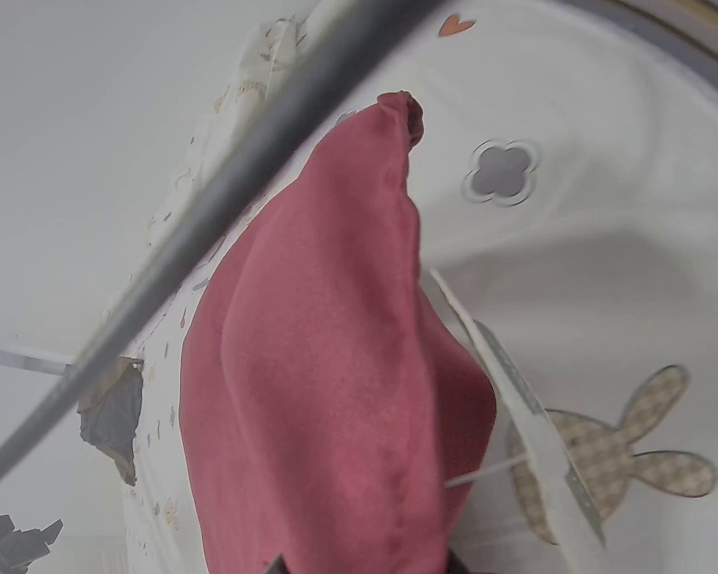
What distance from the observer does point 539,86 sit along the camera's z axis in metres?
0.146

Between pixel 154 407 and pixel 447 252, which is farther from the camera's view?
pixel 154 407

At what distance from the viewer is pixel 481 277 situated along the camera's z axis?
139 mm

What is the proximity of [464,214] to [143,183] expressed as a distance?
122.3 cm

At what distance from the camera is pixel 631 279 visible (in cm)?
8.8

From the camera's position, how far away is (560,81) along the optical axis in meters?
0.137

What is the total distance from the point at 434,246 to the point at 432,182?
48mm

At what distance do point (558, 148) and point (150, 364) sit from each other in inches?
39.02

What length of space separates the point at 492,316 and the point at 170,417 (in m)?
0.604

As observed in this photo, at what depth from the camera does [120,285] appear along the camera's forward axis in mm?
1331

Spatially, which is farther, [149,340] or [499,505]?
[149,340]

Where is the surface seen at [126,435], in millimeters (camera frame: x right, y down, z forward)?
(-787, 470, 746)

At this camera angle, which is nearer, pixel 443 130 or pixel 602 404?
pixel 602 404

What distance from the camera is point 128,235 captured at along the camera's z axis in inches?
43.61

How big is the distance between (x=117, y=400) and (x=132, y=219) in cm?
73.4

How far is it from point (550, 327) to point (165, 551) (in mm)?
775

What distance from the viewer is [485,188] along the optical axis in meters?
0.155

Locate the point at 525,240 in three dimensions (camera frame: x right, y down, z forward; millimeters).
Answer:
(79, -24, 128)

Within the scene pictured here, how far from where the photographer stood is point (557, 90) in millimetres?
136

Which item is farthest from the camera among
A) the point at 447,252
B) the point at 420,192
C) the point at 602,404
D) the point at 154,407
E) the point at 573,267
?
the point at 154,407

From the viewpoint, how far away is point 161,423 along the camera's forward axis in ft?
1.724

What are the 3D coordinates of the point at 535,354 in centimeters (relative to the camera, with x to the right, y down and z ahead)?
(7.5, 2.7, 11.0)

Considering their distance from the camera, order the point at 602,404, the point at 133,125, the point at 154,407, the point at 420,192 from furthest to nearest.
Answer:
the point at 133,125, the point at 154,407, the point at 420,192, the point at 602,404
